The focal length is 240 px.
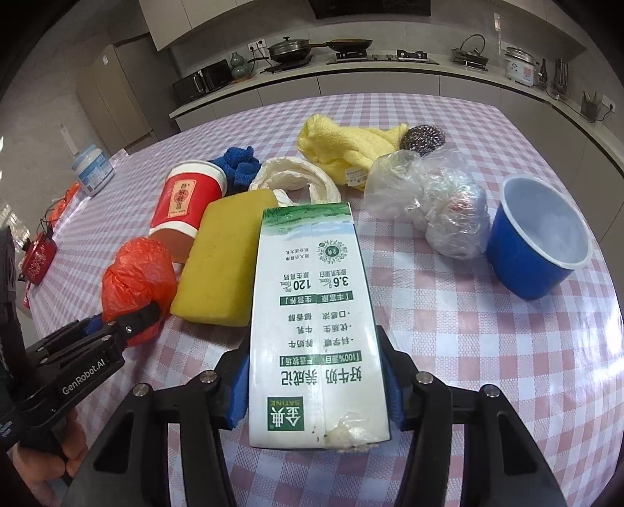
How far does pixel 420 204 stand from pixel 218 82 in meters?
2.221

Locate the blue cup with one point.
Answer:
(540, 238)

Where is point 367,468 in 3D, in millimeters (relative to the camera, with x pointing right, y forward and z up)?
(28, 89, -102)

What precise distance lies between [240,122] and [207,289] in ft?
1.461

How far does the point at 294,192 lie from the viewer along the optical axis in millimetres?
220

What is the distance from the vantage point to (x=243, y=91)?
1.346 meters

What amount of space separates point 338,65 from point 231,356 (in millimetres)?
1649

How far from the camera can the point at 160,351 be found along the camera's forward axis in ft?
0.501

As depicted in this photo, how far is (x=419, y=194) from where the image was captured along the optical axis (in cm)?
13.5

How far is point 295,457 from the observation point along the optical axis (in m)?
0.099

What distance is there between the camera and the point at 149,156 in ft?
1.657

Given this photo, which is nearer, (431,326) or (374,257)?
(431,326)

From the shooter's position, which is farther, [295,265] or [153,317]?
[153,317]

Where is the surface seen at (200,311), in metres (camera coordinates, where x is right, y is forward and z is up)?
(-0.071, 0.138, -0.027)

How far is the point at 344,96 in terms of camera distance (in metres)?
0.400

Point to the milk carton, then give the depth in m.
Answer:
[318, 312], 0.096 m

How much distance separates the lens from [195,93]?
145.1 centimetres

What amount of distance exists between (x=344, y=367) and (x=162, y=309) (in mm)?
152

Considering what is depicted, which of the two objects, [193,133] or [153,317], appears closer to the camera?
[153,317]
